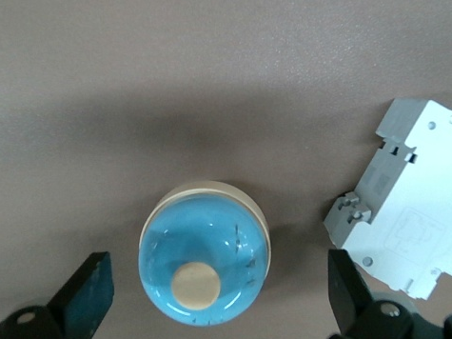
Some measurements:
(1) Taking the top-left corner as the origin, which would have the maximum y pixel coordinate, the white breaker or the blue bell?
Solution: the blue bell
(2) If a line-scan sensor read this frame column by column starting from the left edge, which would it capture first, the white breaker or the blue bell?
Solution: the blue bell
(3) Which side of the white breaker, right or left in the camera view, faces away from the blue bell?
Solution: right
